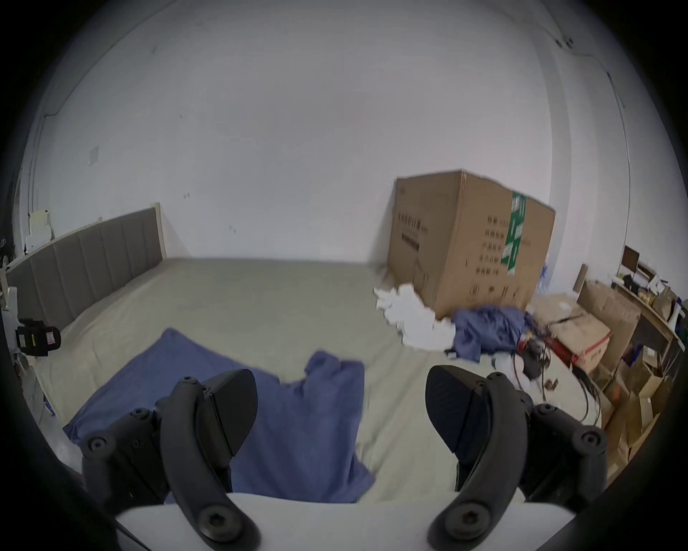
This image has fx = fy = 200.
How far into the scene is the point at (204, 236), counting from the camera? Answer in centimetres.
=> 106.5 centimetres
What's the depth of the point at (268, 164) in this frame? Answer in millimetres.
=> 942 millimetres
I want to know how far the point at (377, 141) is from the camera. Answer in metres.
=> 0.923 metres
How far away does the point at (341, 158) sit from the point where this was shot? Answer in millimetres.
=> 956 millimetres
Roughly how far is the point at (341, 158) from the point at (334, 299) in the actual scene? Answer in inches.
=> 28.8 inches
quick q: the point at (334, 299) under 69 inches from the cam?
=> yes
